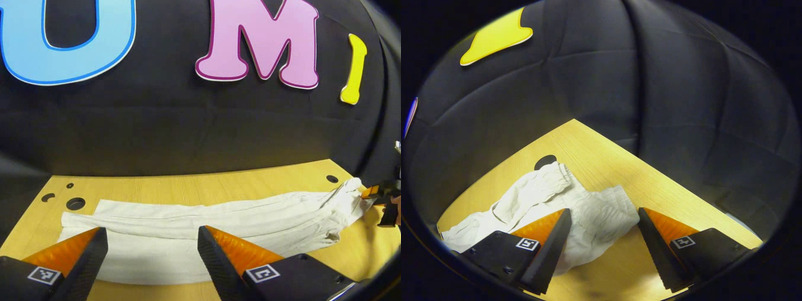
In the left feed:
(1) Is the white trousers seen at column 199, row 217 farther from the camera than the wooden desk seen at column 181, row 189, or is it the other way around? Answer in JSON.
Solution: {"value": "wooden desk"}
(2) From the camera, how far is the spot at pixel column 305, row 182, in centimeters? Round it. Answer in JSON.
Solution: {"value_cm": 56}
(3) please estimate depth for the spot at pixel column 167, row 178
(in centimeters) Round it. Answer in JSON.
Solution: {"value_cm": 55}
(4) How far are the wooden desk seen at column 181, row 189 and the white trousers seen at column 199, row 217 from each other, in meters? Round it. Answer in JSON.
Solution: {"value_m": 0.12}
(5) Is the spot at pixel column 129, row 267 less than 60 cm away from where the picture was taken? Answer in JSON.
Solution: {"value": true}
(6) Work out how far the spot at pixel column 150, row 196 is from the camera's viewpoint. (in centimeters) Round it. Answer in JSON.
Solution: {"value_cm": 47}
